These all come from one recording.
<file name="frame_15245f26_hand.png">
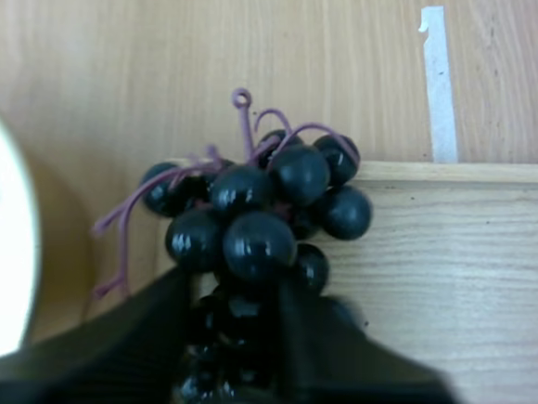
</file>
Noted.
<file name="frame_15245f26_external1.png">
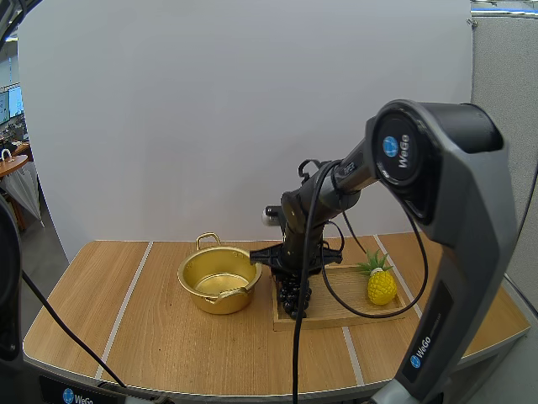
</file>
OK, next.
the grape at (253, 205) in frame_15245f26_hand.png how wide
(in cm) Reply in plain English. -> The estimated width of the grape at (253, 205) in frame_15245f26_hand.png is 2.0 cm.
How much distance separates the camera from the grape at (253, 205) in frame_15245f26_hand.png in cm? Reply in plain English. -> The distance between the lens and the grape at (253, 205) in frame_15245f26_hand.png is 10.8 cm.
